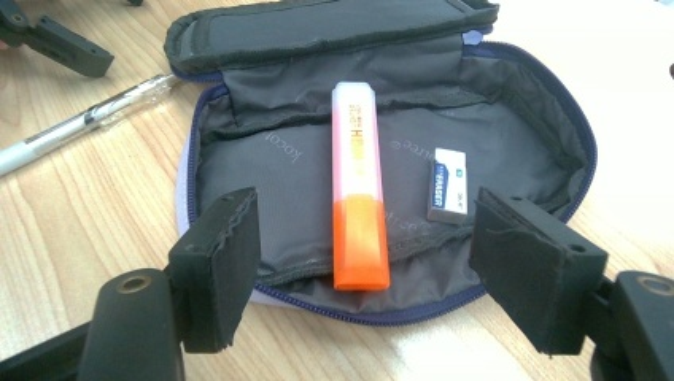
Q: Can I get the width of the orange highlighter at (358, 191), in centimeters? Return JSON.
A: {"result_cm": 2.3}
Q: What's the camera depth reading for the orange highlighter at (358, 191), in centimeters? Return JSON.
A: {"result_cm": 16.6}
